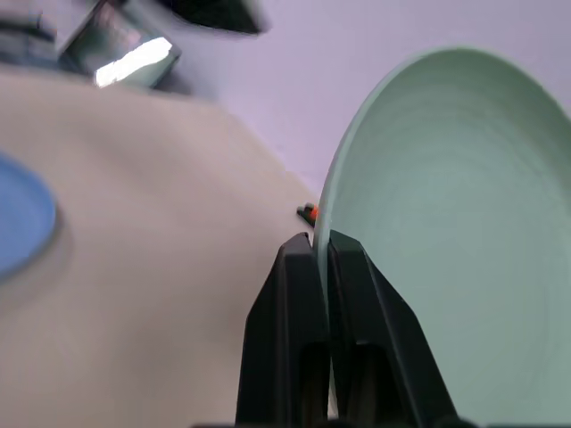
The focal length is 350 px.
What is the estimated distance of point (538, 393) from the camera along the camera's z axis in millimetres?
139

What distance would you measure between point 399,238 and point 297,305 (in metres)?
0.073

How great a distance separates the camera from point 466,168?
15.1 centimetres

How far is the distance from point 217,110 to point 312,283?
75.8 centimetres

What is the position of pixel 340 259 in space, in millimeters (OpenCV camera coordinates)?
(13, 10, 77)

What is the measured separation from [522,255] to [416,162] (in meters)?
0.070

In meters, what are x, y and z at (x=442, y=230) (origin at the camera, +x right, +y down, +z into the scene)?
(0.063, 0.006, 0.137)

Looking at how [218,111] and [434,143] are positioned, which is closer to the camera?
[434,143]

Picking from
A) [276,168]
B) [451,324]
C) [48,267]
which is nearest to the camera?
[451,324]

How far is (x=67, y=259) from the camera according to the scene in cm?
30.2

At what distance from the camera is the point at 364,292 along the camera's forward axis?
0.230 feet

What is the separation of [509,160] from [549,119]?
25 millimetres

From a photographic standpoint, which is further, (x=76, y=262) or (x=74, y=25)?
(x=74, y=25)

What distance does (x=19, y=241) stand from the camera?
0.283 meters

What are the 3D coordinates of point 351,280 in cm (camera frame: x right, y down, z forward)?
(1.4, 1.4, 7.2)

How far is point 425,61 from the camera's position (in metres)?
0.123

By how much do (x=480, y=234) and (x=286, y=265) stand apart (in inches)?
4.18

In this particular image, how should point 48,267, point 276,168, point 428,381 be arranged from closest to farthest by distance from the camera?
1. point 428,381
2. point 48,267
3. point 276,168

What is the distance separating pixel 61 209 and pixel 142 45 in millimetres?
604

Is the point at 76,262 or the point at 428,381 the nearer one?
the point at 428,381

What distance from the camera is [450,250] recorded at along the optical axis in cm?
13.6

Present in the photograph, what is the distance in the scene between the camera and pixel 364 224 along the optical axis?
121mm

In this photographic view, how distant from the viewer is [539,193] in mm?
162
